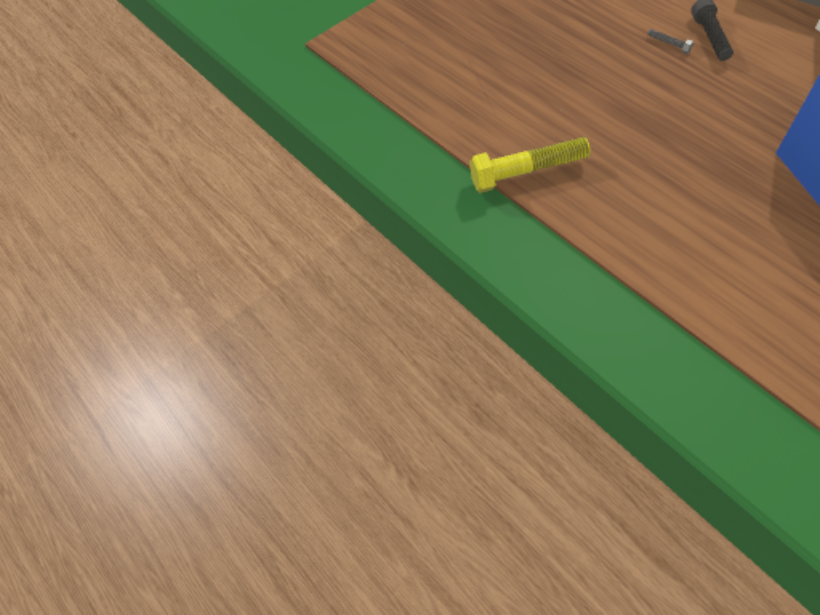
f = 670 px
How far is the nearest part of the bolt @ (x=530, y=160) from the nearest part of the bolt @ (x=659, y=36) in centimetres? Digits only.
7
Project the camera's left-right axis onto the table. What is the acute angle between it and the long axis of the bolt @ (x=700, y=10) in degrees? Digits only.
85
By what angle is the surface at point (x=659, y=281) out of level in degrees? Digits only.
0
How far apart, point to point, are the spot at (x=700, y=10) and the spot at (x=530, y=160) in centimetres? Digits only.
11
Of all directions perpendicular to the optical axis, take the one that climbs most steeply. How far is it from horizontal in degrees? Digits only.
31
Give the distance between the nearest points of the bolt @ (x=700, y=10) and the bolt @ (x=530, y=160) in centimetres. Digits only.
7
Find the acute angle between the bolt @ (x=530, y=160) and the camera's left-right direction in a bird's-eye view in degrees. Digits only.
15
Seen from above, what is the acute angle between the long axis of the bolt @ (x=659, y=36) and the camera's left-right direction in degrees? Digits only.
39
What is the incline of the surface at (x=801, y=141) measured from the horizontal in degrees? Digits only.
90
